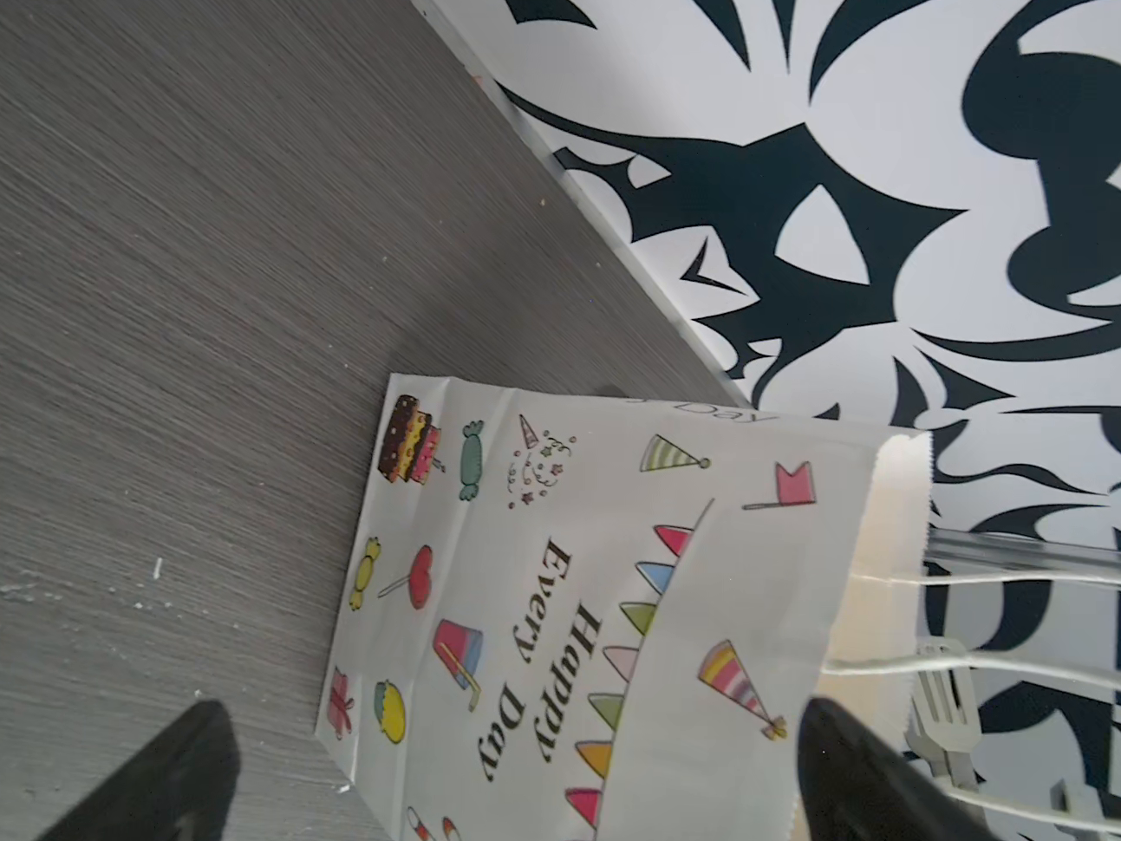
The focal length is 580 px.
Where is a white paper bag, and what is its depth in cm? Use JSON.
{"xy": [604, 591], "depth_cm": 22.5}
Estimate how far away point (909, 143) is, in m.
0.413
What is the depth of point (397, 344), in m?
0.399
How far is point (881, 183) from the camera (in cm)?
44.6
